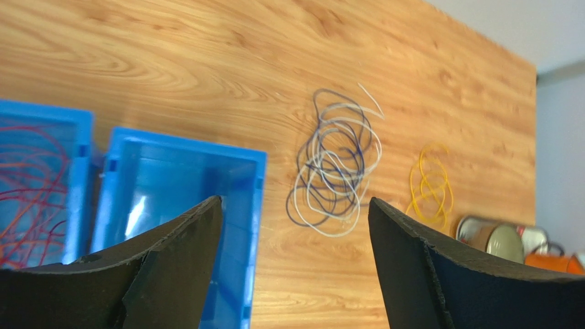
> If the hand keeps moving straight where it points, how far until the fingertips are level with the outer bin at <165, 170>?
Roughly 162 millimeters.
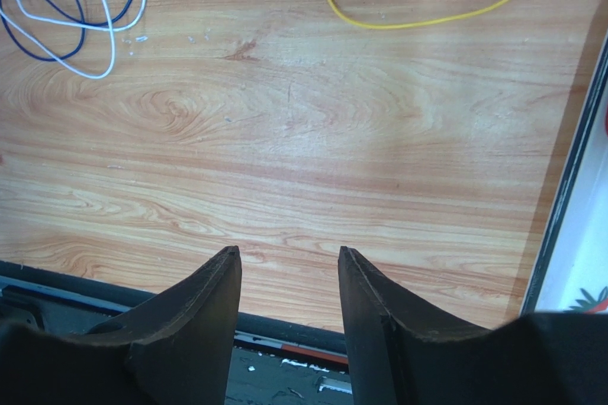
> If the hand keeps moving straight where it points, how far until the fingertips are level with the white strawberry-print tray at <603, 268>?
Roughly 32 millimeters.
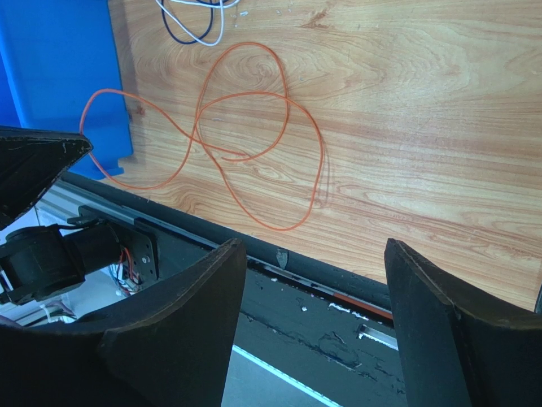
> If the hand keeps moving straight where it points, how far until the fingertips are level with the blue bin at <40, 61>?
Roughly 255 millimeters.
